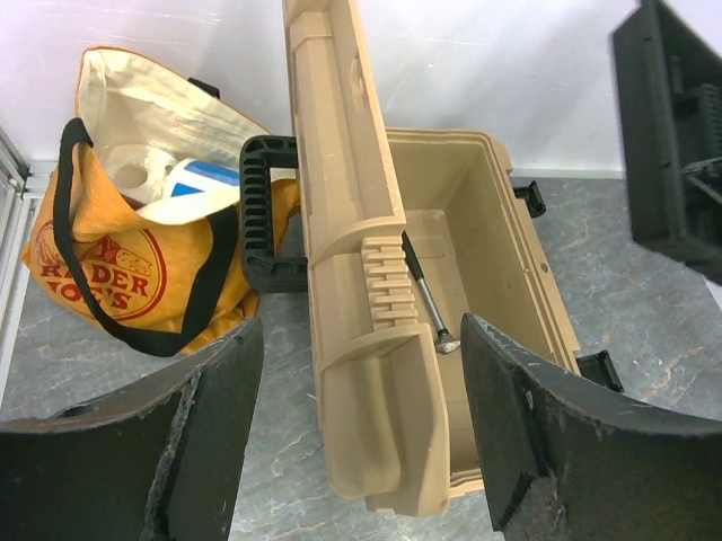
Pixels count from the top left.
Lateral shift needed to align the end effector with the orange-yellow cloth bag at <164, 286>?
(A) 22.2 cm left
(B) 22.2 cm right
A
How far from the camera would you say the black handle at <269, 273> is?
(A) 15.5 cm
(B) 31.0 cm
B
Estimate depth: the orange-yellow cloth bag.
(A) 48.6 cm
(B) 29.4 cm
A
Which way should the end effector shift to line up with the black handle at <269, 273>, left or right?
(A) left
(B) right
A
